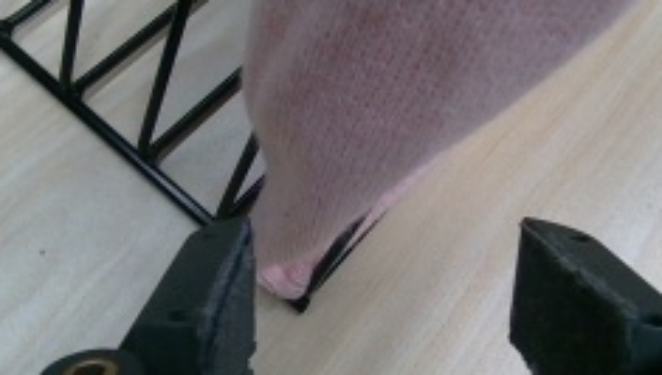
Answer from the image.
[INFO] distance from the surface at <542, 60> to the surface at <291, 111>: 1.6 in
[INFO] distance from the surface at <500, 43> to the surface at <235, 74>: 5.3 in
[INFO] distance from the surface at <18, 21> to the surface at <629, 207>: 8.3 in
[INFO] depth reading for the surface at <542, 60>: 3.2 in
[INFO] the surface at <291, 111> depth from viewpoint: 4.0 in
